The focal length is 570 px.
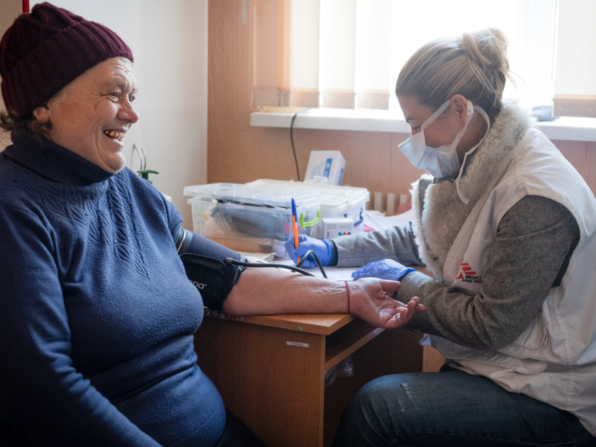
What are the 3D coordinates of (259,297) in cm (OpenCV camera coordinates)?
(-9, 17, 132)

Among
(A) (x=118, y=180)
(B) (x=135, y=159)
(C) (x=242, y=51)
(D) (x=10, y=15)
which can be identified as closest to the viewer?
(A) (x=118, y=180)

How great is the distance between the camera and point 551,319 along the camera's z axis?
119 cm

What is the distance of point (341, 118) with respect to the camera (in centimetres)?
238

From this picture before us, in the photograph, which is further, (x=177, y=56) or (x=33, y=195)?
(x=177, y=56)

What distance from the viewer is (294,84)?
244cm

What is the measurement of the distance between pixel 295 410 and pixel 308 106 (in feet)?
4.79

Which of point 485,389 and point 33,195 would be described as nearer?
point 33,195

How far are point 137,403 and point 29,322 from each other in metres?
0.27

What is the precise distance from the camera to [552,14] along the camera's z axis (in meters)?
2.04

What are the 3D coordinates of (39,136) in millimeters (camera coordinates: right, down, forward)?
(-458, -154, 1001)

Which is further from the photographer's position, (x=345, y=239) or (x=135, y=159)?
(x=135, y=159)

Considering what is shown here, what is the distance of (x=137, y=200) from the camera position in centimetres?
122

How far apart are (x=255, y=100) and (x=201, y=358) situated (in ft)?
4.63

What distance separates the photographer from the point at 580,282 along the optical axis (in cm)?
118

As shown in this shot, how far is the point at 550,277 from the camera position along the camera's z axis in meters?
1.16

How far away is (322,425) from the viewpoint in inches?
49.9

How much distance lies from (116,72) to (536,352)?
102 centimetres

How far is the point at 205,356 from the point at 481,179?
79 centimetres

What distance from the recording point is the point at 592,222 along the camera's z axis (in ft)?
3.85

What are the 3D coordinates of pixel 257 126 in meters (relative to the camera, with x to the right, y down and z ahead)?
(-0.19, -0.45, 2.61)

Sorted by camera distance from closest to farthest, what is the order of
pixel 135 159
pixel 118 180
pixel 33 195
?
pixel 33 195 < pixel 118 180 < pixel 135 159

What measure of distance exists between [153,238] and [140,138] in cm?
110
